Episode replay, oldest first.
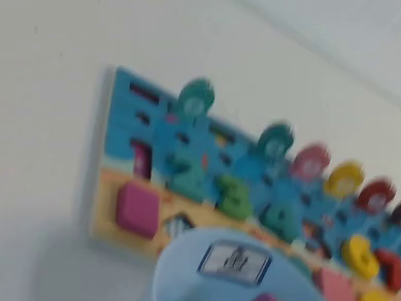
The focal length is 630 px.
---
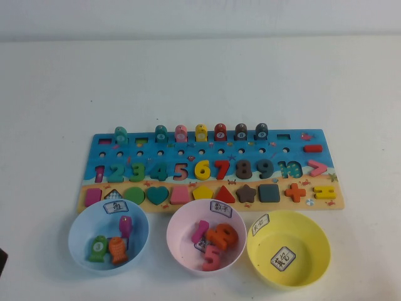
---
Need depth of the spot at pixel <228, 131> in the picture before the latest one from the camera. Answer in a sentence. The spot at pixel <228, 131> in the picture before the latest one has a depth from the camera of 509 mm.
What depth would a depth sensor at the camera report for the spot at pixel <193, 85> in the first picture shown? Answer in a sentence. The distance between the lens and the spot at pixel <193, 85> in the first picture shown is 474 mm.
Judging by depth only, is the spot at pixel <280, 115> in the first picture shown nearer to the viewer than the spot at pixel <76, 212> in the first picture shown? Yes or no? No.
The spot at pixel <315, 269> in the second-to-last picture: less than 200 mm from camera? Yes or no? No.
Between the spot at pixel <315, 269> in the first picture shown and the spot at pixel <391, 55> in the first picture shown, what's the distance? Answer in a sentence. The Euclidean distance from the spot at pixel <315, 269> in the first picture shown to the spot at pixel <391, 55> in the first picture shown measures 484 mm.
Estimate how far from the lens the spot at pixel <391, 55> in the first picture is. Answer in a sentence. Measured from the camera, the spot at pixel <391, 55> in the first picture is 831 mm away.
